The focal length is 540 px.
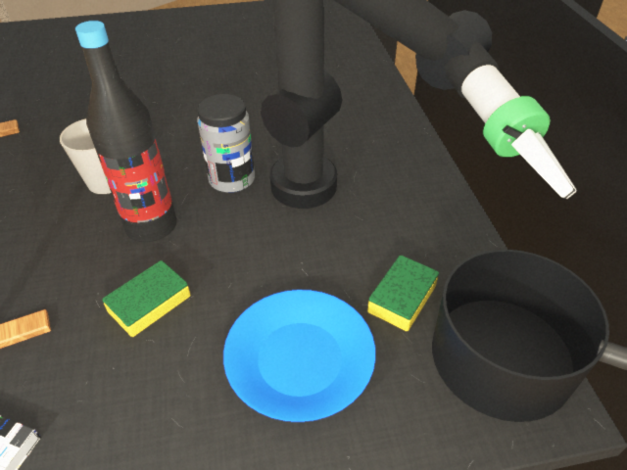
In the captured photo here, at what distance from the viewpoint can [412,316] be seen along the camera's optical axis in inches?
25.80

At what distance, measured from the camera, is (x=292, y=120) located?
2.347 ft

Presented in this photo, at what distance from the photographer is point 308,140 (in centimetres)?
75.6

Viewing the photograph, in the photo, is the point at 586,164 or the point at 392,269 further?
the point at 586,164

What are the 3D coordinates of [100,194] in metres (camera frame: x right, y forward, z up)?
(-0.336, 0.848, 0.064)

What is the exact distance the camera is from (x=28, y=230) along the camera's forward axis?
0.79 m

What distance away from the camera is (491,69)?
697 millimetres

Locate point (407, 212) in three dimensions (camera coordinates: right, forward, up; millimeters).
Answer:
(142, 815, 33)

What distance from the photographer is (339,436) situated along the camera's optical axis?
57.4cm

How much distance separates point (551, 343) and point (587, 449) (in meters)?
0.13

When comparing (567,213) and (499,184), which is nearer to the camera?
(567,213)

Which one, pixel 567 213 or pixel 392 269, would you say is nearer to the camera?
pixel 392 269

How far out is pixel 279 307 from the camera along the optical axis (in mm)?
674

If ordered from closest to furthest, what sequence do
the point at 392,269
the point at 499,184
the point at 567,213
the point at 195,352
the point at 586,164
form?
the point at 195,352 < the point at 392,269 < the point at 586,164 < the point at 567,213 < the point at 499,184

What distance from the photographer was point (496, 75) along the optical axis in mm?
689

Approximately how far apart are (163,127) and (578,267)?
791 millimetres

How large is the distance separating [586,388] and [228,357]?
0.41 metres

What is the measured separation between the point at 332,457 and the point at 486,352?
0.22 meters

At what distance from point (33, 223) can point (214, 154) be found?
290 mm

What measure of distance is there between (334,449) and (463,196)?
1.482 ft

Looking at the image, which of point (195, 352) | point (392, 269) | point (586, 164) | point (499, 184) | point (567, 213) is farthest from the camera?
point (499, 184)

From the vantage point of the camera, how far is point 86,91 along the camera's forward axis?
106.4 cm

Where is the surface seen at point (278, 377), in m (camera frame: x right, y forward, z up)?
(-0.040, 0.618, -0.164)
